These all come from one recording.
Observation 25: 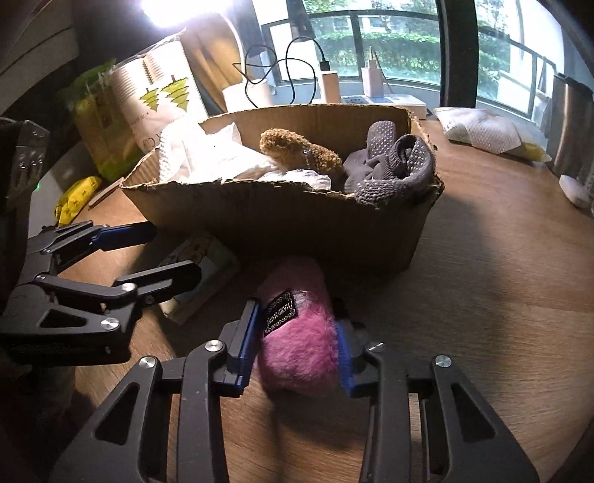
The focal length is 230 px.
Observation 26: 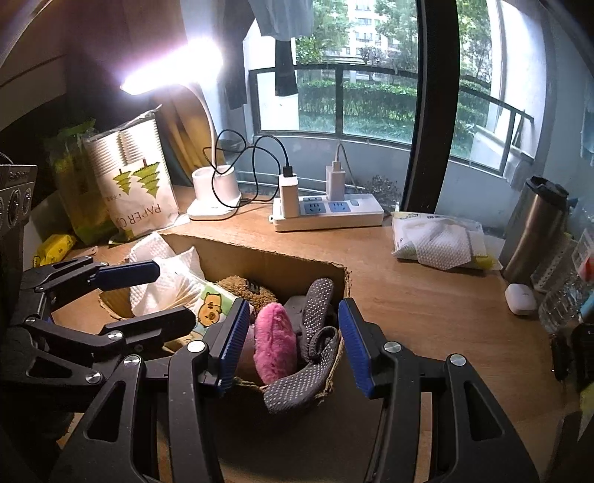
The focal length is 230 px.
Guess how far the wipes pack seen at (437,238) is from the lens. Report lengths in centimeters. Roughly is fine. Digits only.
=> 29
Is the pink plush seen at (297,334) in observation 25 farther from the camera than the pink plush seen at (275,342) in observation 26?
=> no
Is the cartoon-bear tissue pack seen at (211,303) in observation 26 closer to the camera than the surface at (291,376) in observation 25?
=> no
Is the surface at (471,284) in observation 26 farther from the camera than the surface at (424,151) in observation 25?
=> yes
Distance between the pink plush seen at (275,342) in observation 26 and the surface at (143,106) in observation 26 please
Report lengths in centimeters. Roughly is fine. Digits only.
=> 50
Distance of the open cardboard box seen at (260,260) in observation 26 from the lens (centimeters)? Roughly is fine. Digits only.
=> 24
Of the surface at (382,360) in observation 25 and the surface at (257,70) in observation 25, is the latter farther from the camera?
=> yes
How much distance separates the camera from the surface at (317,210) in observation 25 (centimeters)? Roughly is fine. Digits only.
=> 11
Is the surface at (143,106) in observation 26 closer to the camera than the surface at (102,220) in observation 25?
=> no
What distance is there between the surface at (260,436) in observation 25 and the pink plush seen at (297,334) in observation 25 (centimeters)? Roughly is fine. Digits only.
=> 7
